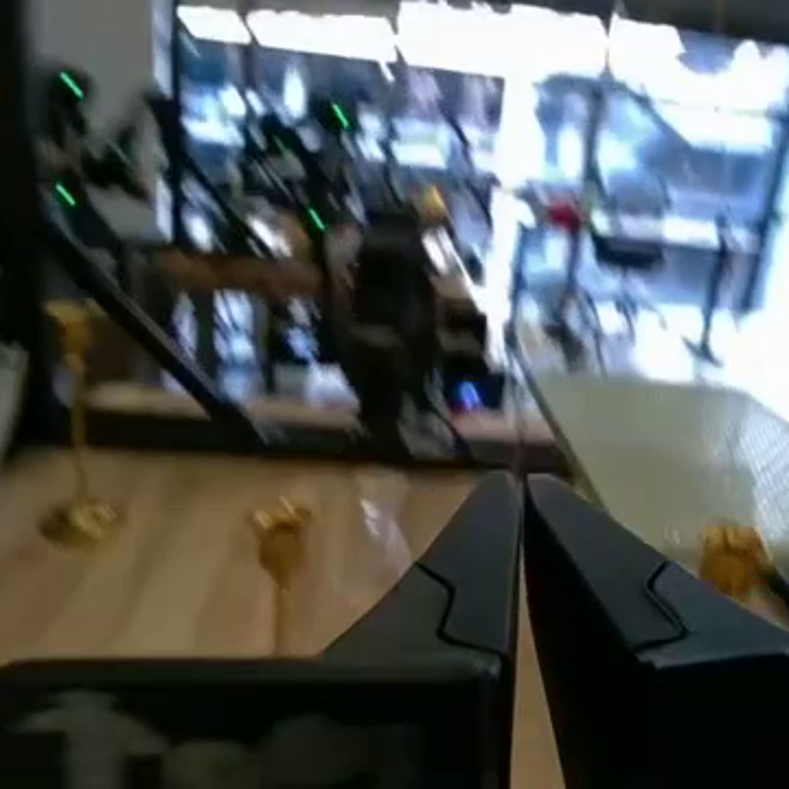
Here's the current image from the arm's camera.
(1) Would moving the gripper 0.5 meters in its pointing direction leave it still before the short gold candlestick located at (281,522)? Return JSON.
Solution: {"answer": false}
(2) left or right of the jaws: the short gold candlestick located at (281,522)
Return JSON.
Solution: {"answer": "left"}
